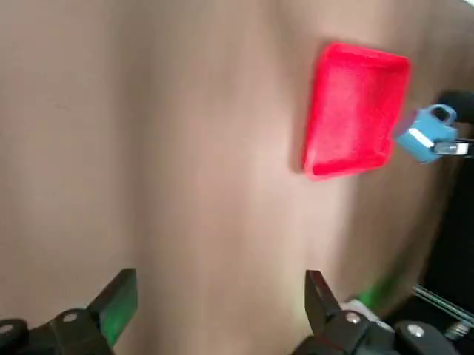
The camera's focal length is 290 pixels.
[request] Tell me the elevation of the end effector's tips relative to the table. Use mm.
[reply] Approximately 277 millimetres
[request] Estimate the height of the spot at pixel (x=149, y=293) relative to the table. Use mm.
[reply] Approximately 0 millimetres
